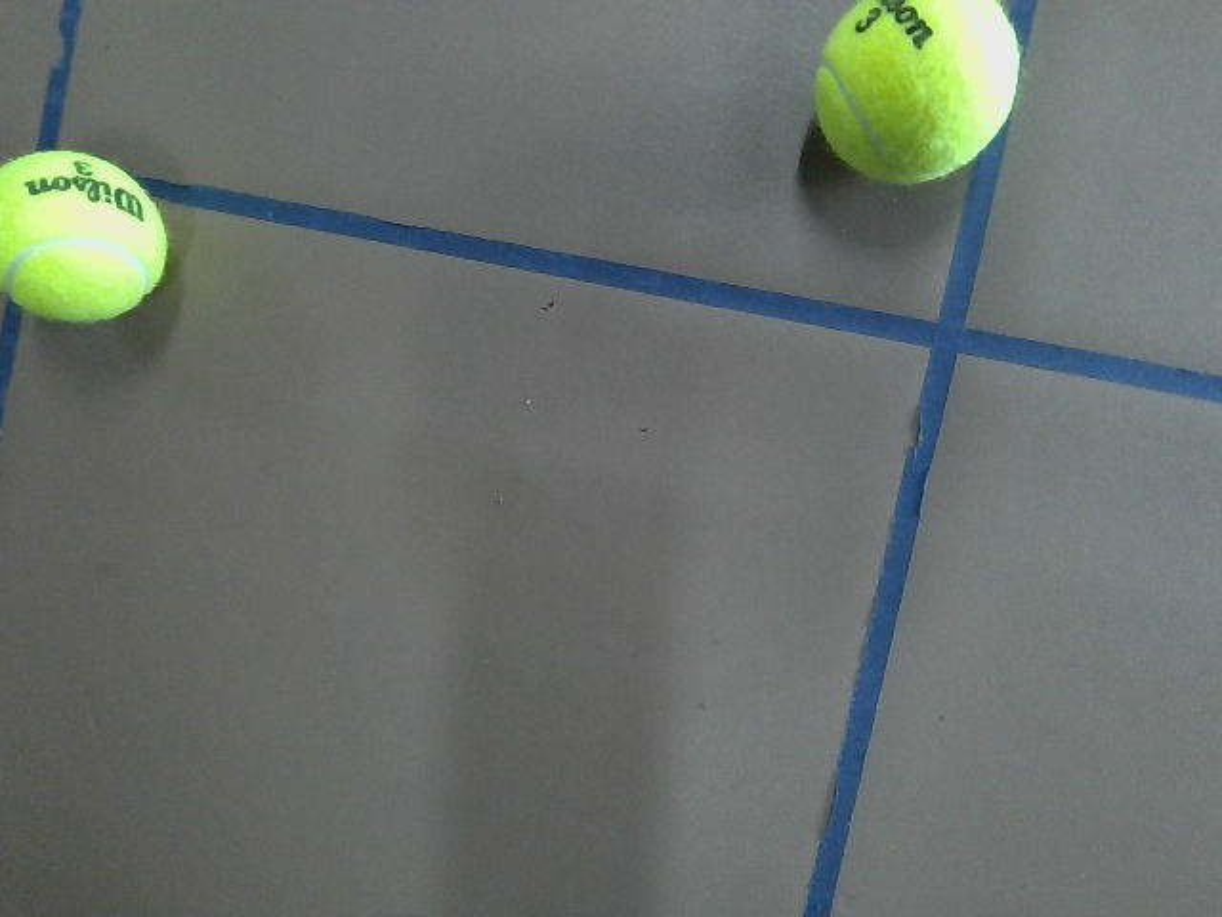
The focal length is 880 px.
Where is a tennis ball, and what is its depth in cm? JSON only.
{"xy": [83, 230], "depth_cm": 33.5}
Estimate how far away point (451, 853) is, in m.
0.378
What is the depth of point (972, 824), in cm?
34.9
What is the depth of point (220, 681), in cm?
39.2
